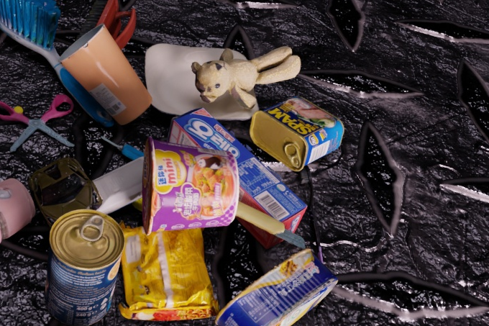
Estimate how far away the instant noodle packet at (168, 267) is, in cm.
74.9
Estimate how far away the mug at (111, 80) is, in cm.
88.9
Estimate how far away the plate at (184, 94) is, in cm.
98.1
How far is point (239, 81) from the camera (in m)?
0.91
